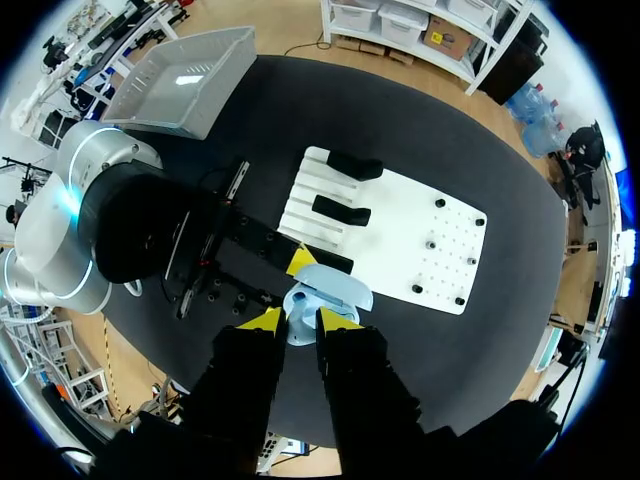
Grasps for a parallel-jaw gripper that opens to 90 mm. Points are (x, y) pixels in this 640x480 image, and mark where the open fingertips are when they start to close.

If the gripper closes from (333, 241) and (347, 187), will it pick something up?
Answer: No

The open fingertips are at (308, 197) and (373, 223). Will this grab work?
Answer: Yes

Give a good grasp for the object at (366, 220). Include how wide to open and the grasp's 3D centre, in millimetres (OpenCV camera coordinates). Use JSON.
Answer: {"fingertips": [[310, 194], [369, 233]], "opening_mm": 87, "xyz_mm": [39, -25, 255]}

